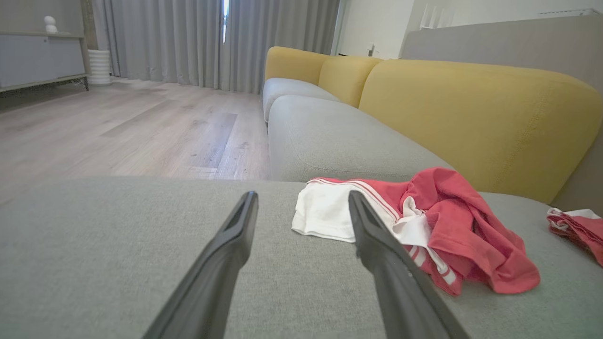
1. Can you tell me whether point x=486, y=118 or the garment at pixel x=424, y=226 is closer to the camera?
The garment at pixel x=424, y=226
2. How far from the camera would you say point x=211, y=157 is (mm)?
1317 mm
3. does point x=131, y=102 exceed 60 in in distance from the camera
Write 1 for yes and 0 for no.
1
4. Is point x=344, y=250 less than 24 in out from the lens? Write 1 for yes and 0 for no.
1
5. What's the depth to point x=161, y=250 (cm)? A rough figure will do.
23 cm
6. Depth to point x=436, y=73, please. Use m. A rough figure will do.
0.99 m
